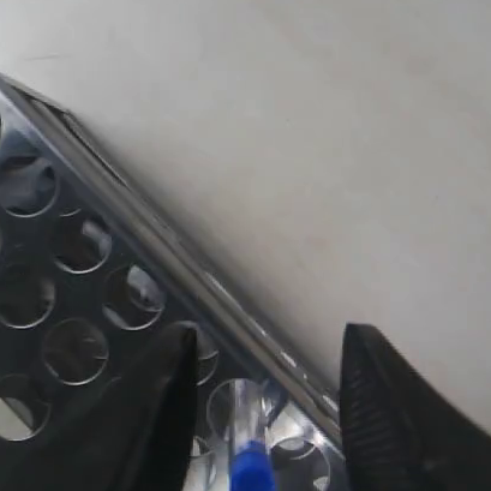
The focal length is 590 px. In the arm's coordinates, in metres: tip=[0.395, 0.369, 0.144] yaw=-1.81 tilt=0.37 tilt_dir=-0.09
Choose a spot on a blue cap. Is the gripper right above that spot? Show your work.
Blue cap: pixel (252, 483)
Spot straight below the gripper: (284, 282)
Gap right in the picture ≈ -0.005 m
Gap up in the picture ≈ -0.038 m
Picture right, in the arm's axes = (cos(yaw), sin(yaw)) = (cos(-1.81), sin(-1.81)) = (-0.237, -0.972)
Picture up, in the arm's axes = (-sin(yaw), cos(yaw)) = (0.972, -0.237)
Move = gap right × picture right + gap up × picture up = -0.005 × (-0.237, -0.972) + (-0.038) × (0.972, -0.237) = (-0.036, 0.014) m
Target = tip + move = (0.395, 0.369) + (-0.036, 0.014) = (0.359, 0.383) m
Distance to move = √((-0.036)² + 0.014²) = 0.039 m
Lined up (within 0.02 m)? 0.039 ≥ 0.02, so no
